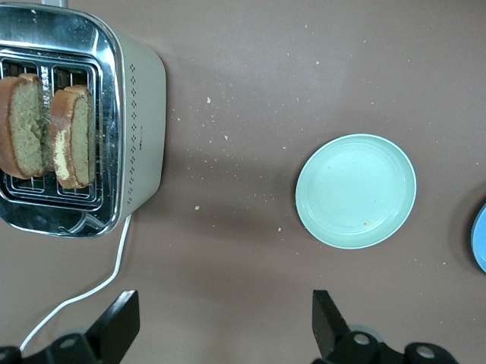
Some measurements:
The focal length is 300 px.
Measured at the fingertips, my distance to the toaster located at (x=66, y=45) is 28.7 centimeters.
To be level with the plate located at (x=357, y=189), the gripper must still advance 34.1 centimeters.
The end effector points straight at the bread slice located at (x=71, y=109) after shifting 14.9 centimeters to the left and 12.2 centimeters up.
The horizontal offset in the image from the tool tip to the plate located at (x=357, y=189) is 20.1 centimeters to the right.
Seen from the hand camera, aiming at the plate located at (x=357, y=189) calls for a shift up.
The along-axis distance from the fingertips to the bread slice located at (x=71, y=109) works out to 11.4 centimeters.
